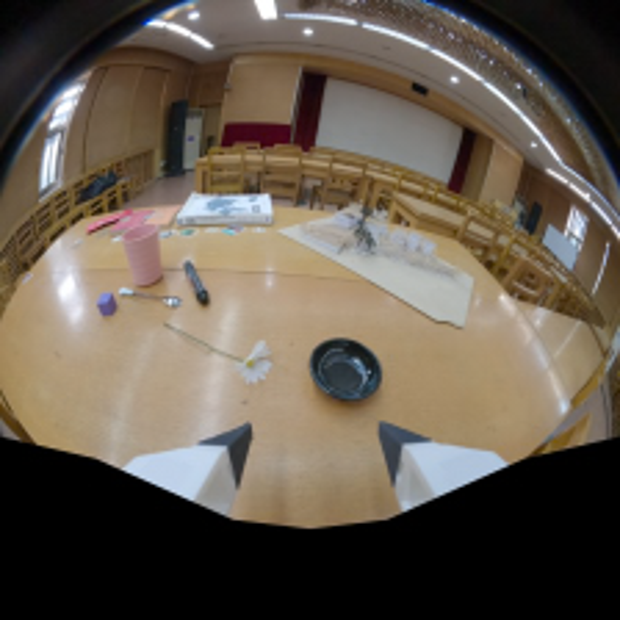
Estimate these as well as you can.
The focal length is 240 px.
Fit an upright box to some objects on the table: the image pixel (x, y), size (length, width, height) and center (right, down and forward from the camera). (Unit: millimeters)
1. white daisy flower: [256, 366]; [43, 34, 25]; [-67, 66, 292] mm
2. black bowl: [344, 369]; [86, 76, 26]; [45, 79, 303] mm

